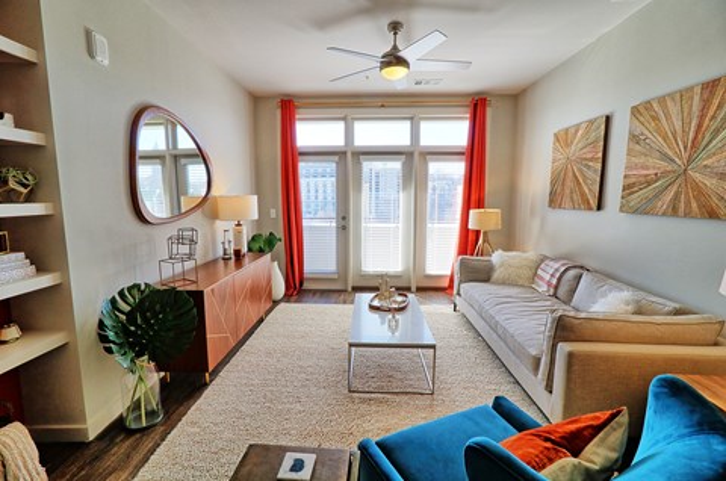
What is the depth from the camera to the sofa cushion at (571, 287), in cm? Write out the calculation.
Edge pixels: (579, 266), (563, 302)
True size parallel to the image plane: about 36.6 cm
Apparent size = sqrt((579 - 563)^2 + (302 - 266)^2) = 39 px
Focal length: about 340 px
Depth = focal length * true size / apparent size = 340 * 36.6 / 39 = 319.1 cm
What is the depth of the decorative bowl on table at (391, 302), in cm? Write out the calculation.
Edge pixels: (368, 302), (408, 302)
True size parallel to the image plane: about 36.8 cm
Apparent size = 408 - 368 = 40 px
Depth = focal length * true size / apparent size = 340 * 36.8 / 40 = 312.8 cm
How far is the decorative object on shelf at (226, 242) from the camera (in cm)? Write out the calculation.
Edge pixels: (226, 229), (227, 259)
True size parallel to the image plane: about 33.7 cm
Apparent size = sqrt((227 - 226)^2 + (259 - 229)^2) = 30 px
Depth = focal length * true size / apparent size = 340 * 33.7 / 30 = 381.9 cm
